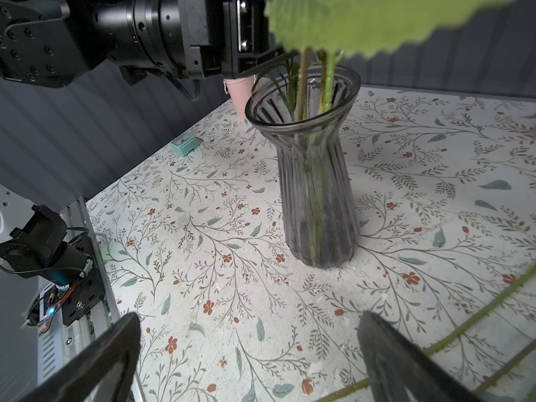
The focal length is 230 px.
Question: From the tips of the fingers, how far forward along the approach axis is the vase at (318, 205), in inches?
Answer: about 6.1 in

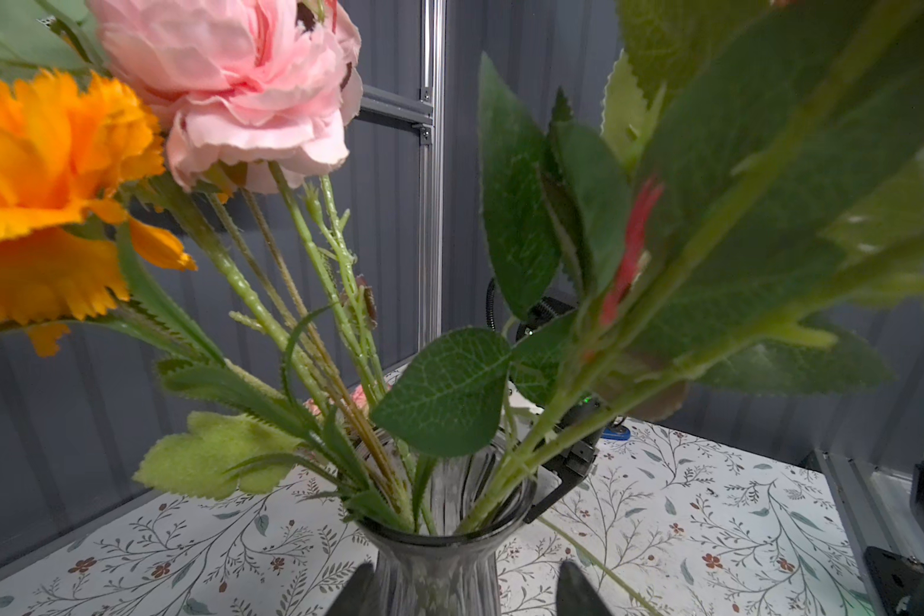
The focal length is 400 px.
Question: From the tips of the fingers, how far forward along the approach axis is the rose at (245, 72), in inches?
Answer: about 3.0 in

